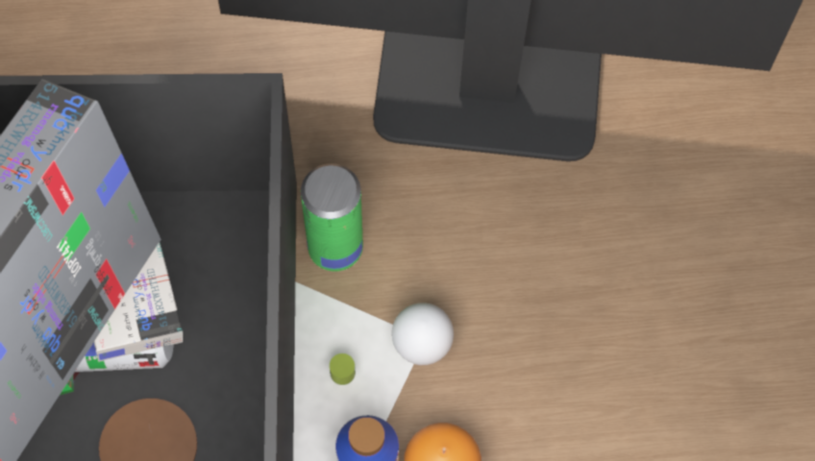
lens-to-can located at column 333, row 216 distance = 4.4 feet
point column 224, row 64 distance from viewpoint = 5.0 feet
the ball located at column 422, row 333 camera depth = 4.5 feet
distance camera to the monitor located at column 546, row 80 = 5.0 feet
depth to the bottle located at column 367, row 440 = 4.2 feet
